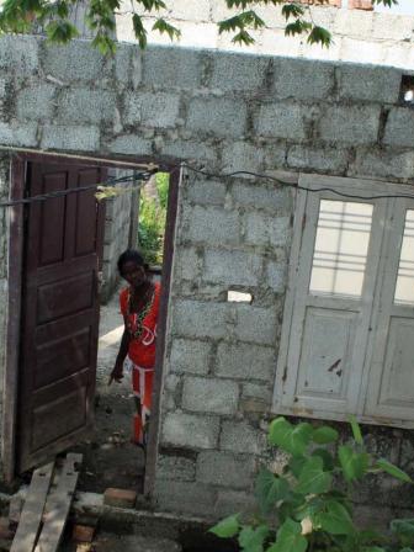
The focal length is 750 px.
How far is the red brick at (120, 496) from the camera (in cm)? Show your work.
Opposite edges: (103, 496), (136, 500)
Real span ≈ 23.0 cm
Span in pixels = √((136 - 103)² + (500 - 496)²) = 33 px
Distance = focal length · real span / span in pixels = 750 · 23.0 / 33 = 522.7 cm
